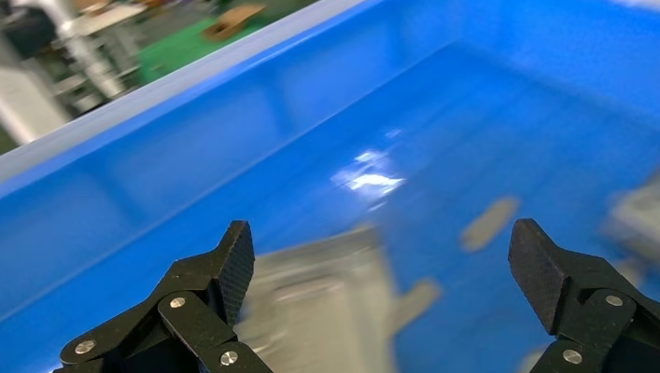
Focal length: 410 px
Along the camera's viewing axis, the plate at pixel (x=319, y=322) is 22.4 centimetres out.
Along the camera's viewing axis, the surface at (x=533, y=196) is 25.8 centimetres out.
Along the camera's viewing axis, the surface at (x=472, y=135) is 30.7 centimetres out.
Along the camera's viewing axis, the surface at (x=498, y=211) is 25.5 centimetres out.
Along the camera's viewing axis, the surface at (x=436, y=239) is 25.0 centimetres out.
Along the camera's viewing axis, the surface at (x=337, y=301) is 23.1 centimetres out.
